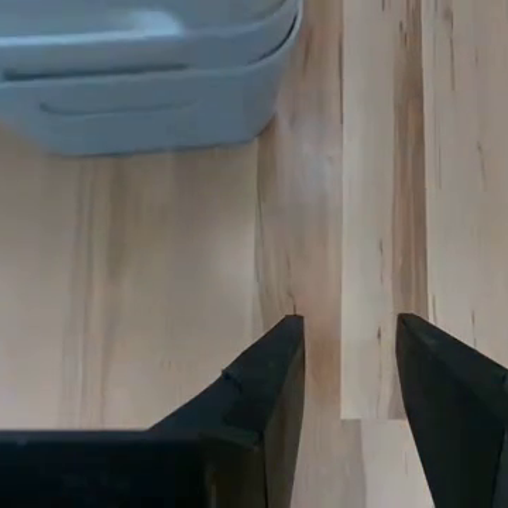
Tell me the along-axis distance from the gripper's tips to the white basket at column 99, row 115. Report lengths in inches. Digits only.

3.8

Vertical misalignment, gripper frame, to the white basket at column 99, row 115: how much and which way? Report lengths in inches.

1.9 up

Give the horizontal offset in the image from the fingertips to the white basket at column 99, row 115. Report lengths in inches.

3.8 to the left

